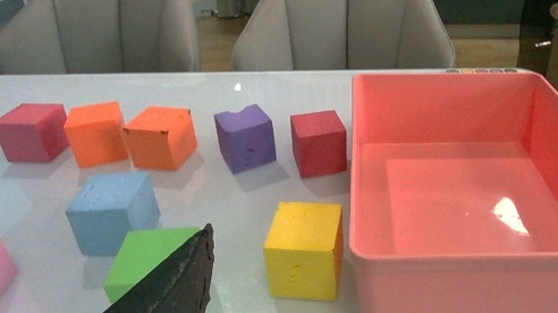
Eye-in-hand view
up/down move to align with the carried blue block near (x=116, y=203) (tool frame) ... 20.3 cm down
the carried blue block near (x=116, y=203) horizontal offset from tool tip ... 22.9 cm left
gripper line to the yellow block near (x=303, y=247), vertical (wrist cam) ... 19.8 cm down
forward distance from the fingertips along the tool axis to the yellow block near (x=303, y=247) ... 20.1 cm
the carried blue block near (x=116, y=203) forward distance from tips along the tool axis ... 26.3 cm
